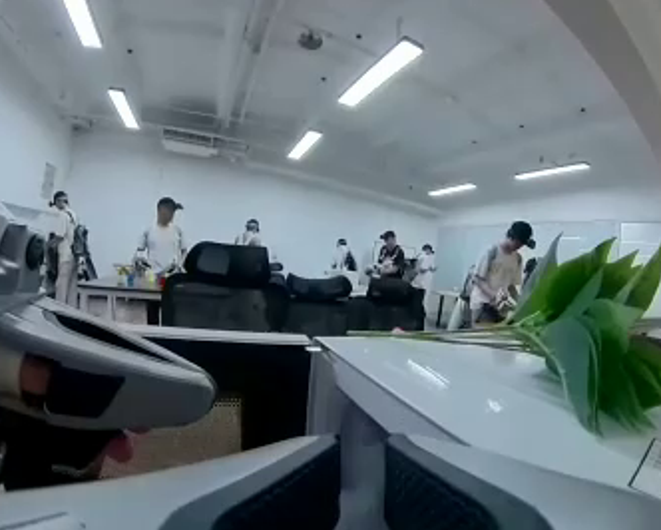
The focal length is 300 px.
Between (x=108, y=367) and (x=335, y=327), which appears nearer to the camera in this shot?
(x=108, y=367)

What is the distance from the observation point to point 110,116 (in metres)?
4.099

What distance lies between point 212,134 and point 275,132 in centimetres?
106.7

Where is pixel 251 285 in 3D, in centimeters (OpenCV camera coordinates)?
(-31.7, 8.2, 120.7)

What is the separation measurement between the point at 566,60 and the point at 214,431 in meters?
4.020

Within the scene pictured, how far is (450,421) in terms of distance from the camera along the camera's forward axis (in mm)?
128

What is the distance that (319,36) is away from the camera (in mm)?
2100

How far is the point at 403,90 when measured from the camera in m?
3.597

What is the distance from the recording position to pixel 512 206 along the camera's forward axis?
15.329 ft

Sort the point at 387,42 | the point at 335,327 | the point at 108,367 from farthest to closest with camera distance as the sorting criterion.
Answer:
the point at 387,42 > the point at 335,327 > the point at 108,367

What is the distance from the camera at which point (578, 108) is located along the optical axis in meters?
2.906

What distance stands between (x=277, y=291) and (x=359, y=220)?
4547mm

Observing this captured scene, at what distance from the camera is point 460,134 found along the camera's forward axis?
14.186 ft

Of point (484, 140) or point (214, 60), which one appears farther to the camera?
point (484, 140)

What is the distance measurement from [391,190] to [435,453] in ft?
19.565

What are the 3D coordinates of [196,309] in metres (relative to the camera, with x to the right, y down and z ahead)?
(-0.534, 0.171, 1.155)

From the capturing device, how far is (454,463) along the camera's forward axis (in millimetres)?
68

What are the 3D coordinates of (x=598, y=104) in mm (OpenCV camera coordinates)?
(3229, -2093, 2668)

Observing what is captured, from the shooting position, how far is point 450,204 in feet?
18.374

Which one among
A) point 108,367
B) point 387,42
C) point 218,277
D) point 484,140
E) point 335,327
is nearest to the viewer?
point 108,367

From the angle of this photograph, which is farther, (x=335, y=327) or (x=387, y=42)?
(x=387, y=42)

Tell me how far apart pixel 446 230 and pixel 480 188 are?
1027 millimetres

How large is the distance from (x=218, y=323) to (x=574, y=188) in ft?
17.282
